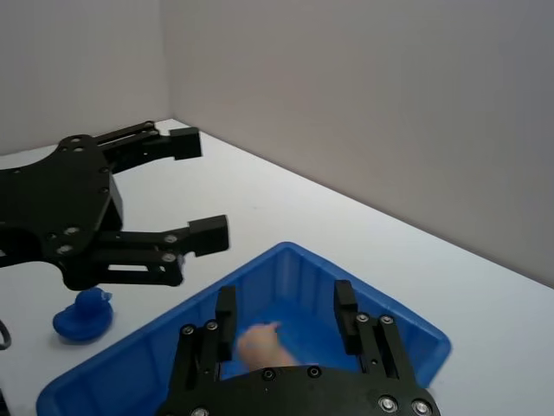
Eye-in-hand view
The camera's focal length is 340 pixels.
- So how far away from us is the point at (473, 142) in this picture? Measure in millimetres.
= 424
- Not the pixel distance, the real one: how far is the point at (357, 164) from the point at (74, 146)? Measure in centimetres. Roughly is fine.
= 45
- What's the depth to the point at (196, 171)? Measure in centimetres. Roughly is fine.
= 64
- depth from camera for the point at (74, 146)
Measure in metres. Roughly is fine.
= 0.19
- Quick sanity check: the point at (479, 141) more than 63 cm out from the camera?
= no
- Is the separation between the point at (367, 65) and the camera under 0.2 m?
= no
